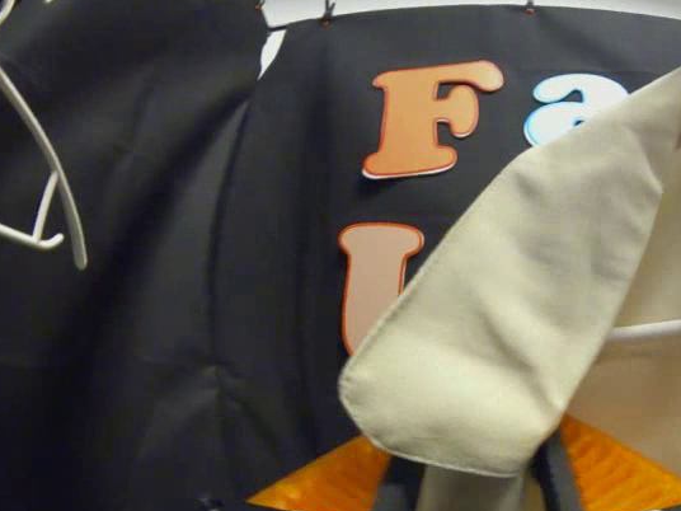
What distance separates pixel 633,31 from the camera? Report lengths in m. It's about 0.639 m away.
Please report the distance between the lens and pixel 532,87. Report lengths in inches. Roughly 26.6 in from the viewpoint.
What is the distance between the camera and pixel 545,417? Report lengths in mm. About 92 mm from the camera.
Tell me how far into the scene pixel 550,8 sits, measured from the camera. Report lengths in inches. It's about 29.3 in away.
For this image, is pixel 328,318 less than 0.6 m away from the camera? no
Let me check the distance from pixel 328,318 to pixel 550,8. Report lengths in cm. Approximately 98.9 cm.
